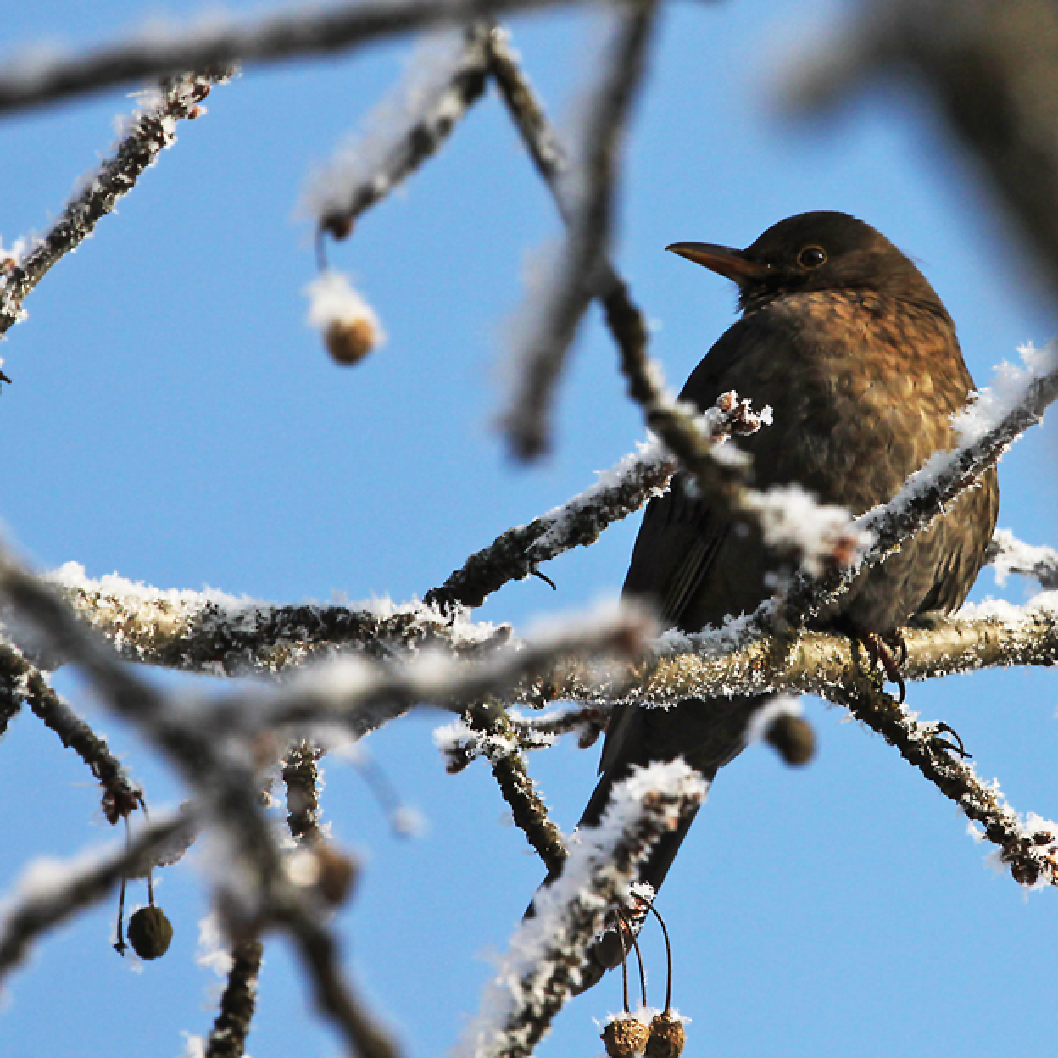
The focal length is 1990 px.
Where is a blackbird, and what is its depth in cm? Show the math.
Pixel: (826, 443)
Endpoints: (585, 985), (889, 241)
Size in the image = sqrt((889 - 585)**2 + (985 - 241)**2) = 804 px
Physical size ~ 21.0 cm
Depth = focal length * physical size / size in the image = 1990 * 21.0 / 804 = 52.0 cm
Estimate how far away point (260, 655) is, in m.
0.366
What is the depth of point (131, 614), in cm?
35.8
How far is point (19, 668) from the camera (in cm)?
34.5
